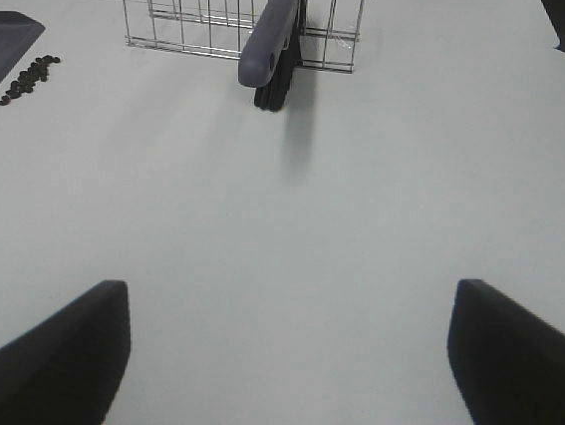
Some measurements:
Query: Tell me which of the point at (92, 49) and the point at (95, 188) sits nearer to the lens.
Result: the point at (95, 188)
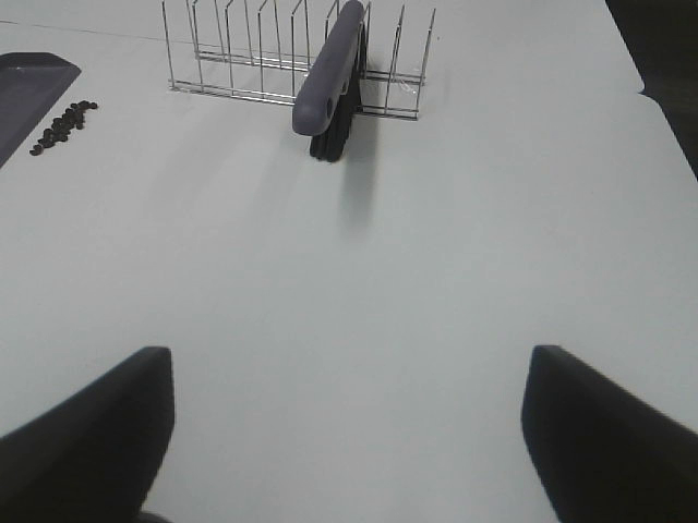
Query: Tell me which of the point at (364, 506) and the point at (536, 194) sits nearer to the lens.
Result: the point at (364, 506)
